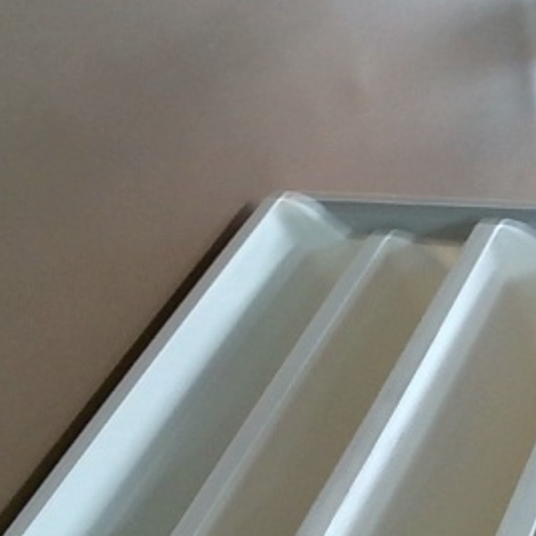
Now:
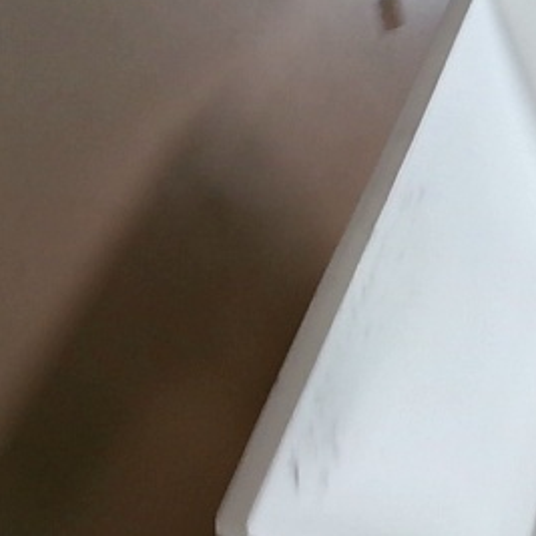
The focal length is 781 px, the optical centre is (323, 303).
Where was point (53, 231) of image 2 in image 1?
out of view
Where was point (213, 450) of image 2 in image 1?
out of view
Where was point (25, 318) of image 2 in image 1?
out of view
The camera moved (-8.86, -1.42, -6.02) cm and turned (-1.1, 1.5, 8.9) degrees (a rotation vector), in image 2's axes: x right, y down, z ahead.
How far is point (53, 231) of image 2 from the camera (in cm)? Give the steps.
Match in image 1: out of view, so can't triangulate
Depth by eye ≈ 32.0 cm
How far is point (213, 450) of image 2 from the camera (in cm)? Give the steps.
Match in image 1: out of view, so can't triangulate
Depth by eye ≈ 39.9 cm
